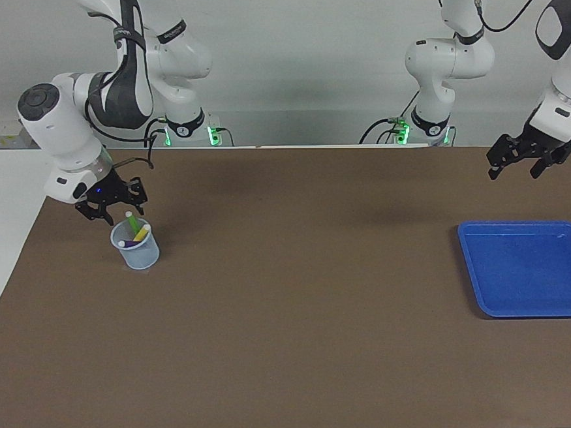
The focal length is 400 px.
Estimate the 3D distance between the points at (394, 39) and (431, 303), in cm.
115.7
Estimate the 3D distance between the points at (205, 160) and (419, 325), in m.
0.768
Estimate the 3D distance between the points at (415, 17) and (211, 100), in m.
0.941
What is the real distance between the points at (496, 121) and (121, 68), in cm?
182.5
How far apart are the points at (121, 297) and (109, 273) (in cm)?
8.2
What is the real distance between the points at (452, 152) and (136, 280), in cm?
97.1
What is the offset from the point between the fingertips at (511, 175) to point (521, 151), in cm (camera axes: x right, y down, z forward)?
-2.3, -3.4, -8.1
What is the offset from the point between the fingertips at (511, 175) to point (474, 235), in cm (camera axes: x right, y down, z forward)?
2.2, 12.8, 24.4
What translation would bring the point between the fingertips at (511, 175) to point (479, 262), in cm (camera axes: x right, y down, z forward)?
1.8, 19.4, 20.2
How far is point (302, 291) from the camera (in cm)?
96.7
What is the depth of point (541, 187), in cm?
116.5
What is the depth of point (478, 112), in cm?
195.0
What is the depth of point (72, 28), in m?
1.539
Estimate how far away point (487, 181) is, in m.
1.171
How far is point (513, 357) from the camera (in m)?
0.878
